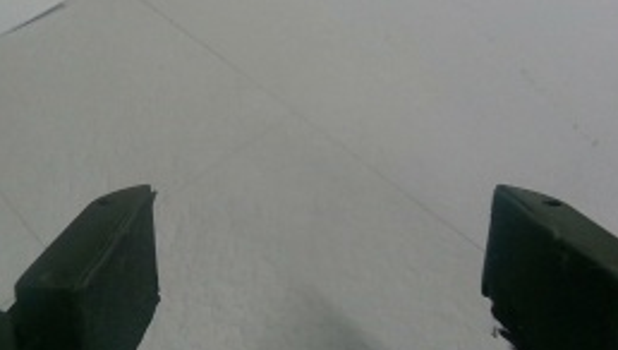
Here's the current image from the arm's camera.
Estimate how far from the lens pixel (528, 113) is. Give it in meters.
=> 0.198 meters
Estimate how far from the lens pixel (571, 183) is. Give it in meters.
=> 0.179 meters
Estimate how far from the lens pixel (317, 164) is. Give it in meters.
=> 0.171 meters
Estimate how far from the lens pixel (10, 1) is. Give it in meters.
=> 0.207 meters
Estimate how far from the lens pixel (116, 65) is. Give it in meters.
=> 0.190 meters
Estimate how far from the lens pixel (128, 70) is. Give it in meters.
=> 0.189 meters
